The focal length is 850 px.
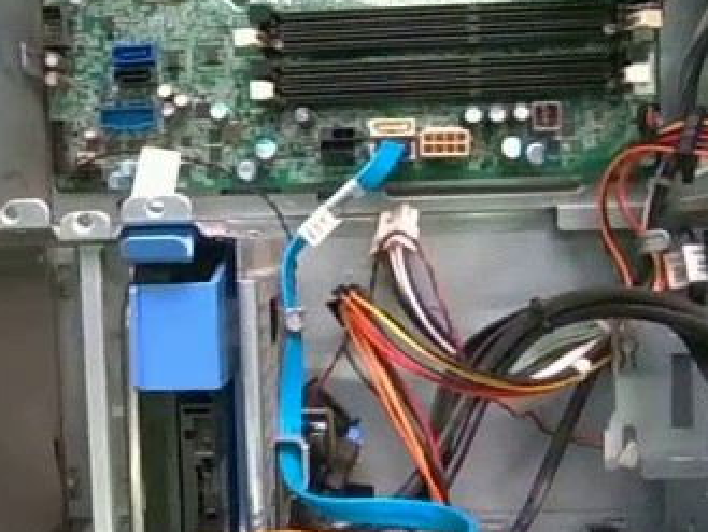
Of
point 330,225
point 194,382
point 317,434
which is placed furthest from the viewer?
point 317,434

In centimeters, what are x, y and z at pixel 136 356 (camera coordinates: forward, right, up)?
(21.1, -5.5, -2.3)

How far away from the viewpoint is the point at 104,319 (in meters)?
0.214

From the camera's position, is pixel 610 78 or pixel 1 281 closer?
pixel 1 281

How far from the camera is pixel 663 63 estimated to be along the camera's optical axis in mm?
352

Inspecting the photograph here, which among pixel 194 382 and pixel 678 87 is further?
pixel 678 87

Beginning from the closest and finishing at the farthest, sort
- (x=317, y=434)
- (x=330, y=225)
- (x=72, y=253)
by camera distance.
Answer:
(x=330, y=225)
(x=317, y=434)
(x=72, y=253)

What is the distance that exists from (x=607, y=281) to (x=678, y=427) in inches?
2.96

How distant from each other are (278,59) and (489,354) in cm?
14.4

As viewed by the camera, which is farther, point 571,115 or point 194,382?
point 571,115

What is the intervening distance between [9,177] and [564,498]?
0.864 ft

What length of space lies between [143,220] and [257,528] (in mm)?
84

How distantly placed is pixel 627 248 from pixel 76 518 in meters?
0.260

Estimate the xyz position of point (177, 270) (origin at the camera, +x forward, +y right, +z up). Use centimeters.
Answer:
(21.4, -4.5, -0.1)

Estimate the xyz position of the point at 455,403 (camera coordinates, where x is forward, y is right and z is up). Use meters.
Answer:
(0.310, 0.036, -0.050)

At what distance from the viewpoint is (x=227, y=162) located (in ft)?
1.154

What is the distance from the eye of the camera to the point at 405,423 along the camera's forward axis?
11.66 inches

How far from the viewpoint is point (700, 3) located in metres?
0.357

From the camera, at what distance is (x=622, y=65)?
33.4cm

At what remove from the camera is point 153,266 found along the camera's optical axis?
214mm

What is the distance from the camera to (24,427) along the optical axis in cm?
31.9

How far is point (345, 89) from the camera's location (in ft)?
1.132

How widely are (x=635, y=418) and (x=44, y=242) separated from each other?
212mm
